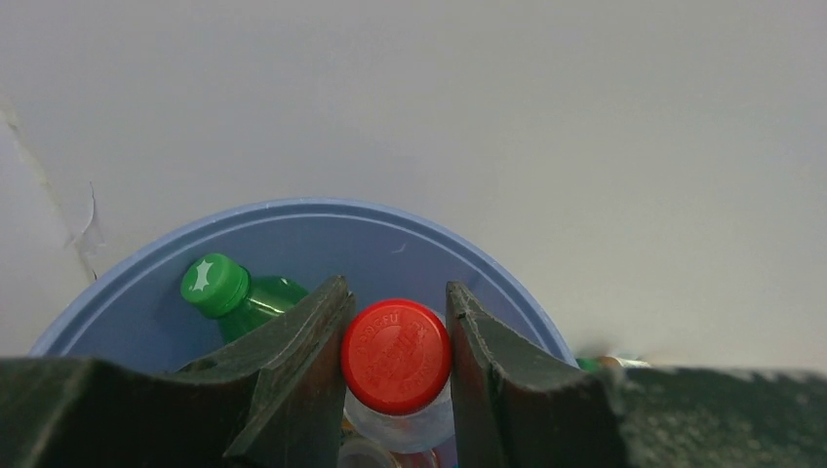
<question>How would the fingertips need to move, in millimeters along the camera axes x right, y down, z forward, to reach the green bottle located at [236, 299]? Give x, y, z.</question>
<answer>(-82, 13, 59)</answer>
